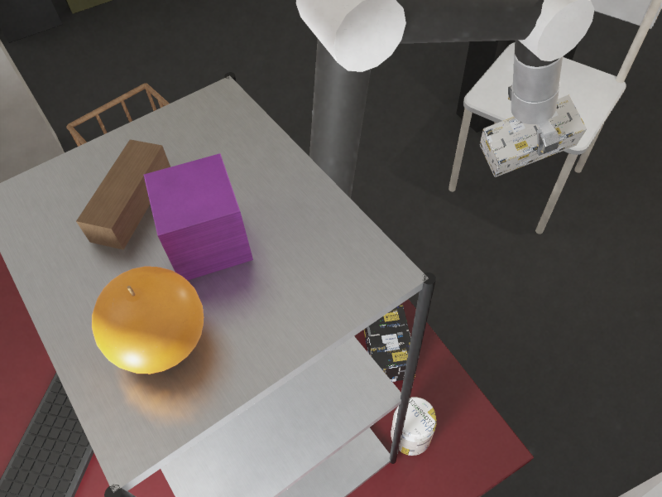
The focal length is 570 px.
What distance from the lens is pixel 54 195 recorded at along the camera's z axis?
0.549m

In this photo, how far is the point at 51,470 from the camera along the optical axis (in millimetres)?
948

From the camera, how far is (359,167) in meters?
2.427

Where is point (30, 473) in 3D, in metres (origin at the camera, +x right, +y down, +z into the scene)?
(-0.498, 0.372, 0.946)

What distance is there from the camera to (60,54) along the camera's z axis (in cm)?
295.0

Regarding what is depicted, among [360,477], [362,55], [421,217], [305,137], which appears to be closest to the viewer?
[362,55]

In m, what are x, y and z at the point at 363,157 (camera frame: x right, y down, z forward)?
(0.141, -0.390, 2.459)

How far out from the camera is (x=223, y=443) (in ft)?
2.258

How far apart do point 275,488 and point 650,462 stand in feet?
4.955

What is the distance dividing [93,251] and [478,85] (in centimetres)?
176.3

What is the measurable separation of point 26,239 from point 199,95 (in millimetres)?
232

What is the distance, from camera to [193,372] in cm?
44.1

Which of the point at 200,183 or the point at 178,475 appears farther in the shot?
the point at 178,475

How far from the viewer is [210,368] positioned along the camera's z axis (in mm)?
442

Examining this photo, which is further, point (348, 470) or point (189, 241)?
point (348, 470)

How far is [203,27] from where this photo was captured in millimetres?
3037

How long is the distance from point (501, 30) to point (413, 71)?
2101mm
